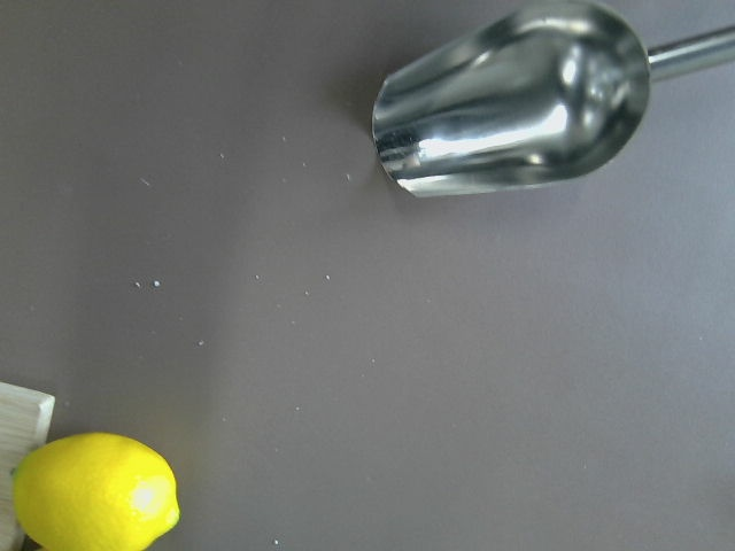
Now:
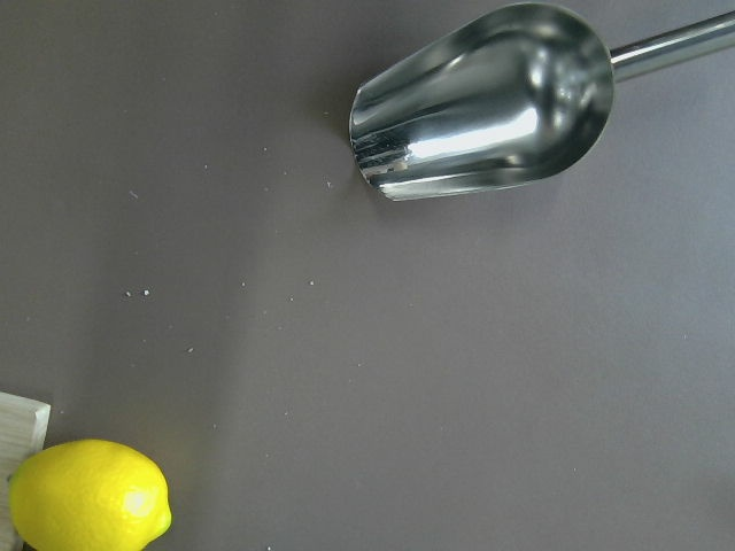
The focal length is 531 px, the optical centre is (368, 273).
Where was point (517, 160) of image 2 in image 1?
[542, 159]
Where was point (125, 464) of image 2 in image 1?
[133, 459]
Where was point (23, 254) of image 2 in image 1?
[29, 240]
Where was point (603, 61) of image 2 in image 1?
[639, 60]
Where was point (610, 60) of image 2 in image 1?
[647, 59]
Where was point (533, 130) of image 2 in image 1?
[561, 129]
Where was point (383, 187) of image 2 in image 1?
[404, 182]
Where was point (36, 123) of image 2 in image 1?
[44, 103]
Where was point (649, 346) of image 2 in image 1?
[665, 351]
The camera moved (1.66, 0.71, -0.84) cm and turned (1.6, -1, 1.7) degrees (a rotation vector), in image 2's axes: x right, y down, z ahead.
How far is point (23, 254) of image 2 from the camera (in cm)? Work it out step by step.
In image 1: (29, 240)
Lens distortion: small
Without the rotation = (29, 240) rotated by (-1.6, 1, -1.7) degrees = (42, 265)
Shift in x = 42 - 23 = 19 px
Pixels from centre = 42 - 368 = -326 px
Depth = (focal length * move right - pixels from centre * move ahead) / shift = (531 * 1.66 - (-326) * (-0.84)) / 19 = (881.46 - 273.84) / 19 = 607.62 / 19 = 32.0 cm
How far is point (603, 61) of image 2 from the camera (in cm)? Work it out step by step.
In image 1: (639, 60)
Lens distortion: small
Without the rotation = (639, 60) rotated by (-1.6, 1, -1.7) degrees = (641, 67)
Shift in x = 641 - 603 = 38 px
Pixels from centre = 641 - 368 = 273 px
Depth = (focal length * move right - pixels from centre * move ahead) / shift = (531 * 1.66 - 273 * (-0.84)) / 38 = (881.46 - (-229.32)) / 38 = 1110.78 / 38 = 29.2 cm
